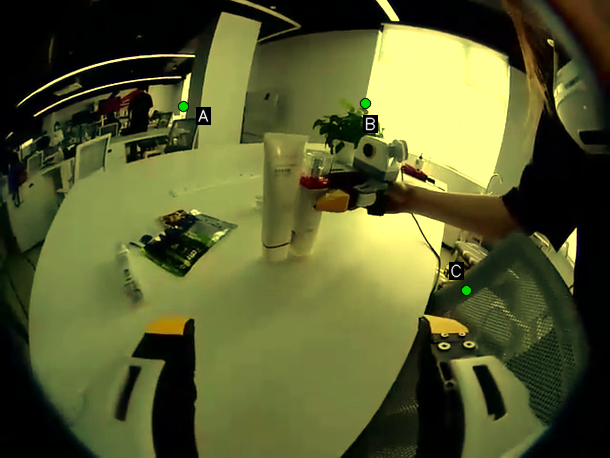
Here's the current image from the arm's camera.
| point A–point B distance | 5.139m |
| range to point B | 2.157m |
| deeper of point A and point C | point A |
